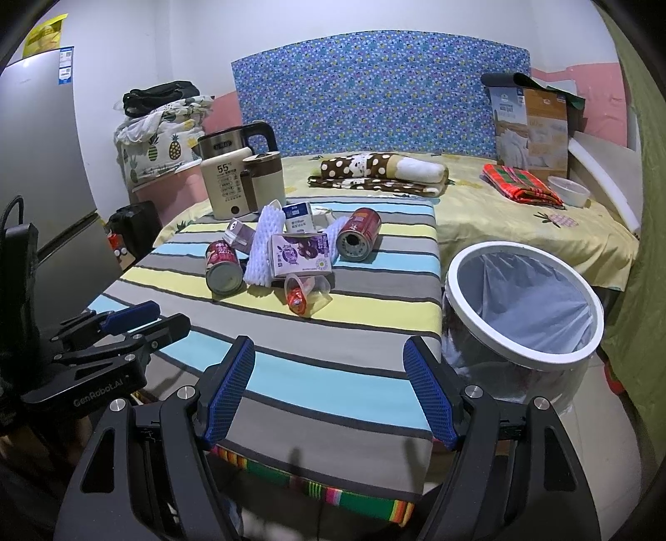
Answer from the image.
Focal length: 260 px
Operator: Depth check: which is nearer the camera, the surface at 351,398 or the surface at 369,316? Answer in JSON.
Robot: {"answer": "surface at 351,398"}
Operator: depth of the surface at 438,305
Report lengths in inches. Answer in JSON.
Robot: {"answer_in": 10.5}
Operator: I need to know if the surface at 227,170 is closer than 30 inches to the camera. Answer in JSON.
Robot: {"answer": true}
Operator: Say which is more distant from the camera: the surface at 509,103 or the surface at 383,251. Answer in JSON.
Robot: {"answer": "surface at 509,103"}
